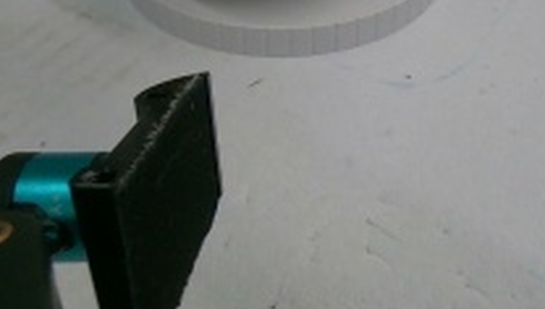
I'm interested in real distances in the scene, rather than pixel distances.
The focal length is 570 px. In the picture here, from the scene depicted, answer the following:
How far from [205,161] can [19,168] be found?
0.034 m

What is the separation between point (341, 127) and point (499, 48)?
0.089 m

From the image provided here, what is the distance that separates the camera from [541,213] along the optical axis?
188 mm

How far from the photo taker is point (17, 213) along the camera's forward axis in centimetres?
8.0

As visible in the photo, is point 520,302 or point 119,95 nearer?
point 520,302

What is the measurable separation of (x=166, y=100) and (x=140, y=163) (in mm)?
19

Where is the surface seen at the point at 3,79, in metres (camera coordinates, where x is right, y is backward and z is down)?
(-0.108, -0.250, -0.031)

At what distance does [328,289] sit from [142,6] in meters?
0.165

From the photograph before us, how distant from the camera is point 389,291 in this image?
174 mm

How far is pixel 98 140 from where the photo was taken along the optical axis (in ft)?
0.735

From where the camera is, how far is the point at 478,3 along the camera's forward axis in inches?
10.67

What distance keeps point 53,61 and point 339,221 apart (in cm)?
14.5

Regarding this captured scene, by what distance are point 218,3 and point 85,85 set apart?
0.066 metres

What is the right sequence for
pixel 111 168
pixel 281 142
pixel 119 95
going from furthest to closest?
pixel 119 95
pixel 281 142
pixel 111 168

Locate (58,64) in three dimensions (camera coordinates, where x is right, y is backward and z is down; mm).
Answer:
(-89, -255, -38)

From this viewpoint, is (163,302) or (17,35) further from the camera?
(17,35)

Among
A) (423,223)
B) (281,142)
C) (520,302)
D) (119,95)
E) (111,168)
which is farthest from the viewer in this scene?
(119,95)

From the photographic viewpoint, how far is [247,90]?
9.37 inches

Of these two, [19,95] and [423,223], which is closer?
[423,223]

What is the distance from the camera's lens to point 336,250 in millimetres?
185

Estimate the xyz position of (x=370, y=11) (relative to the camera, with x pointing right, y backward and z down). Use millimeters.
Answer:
(44, -250, -64)

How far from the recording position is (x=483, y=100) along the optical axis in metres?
0.226

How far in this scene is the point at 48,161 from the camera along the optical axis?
9.2 centimetres
